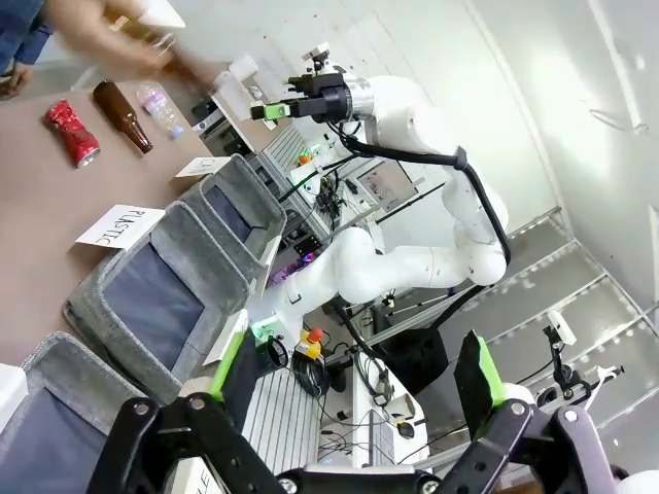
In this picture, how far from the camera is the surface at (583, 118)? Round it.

about 87 in

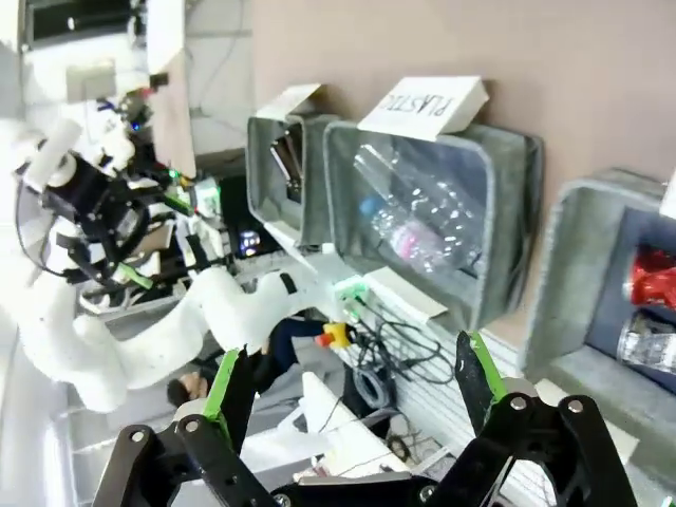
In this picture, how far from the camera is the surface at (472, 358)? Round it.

about 5 in

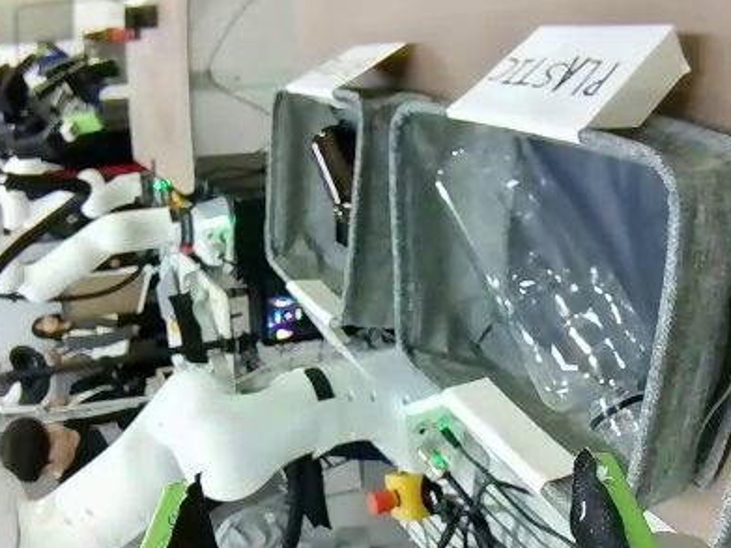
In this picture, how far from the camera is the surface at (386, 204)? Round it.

about 24 in

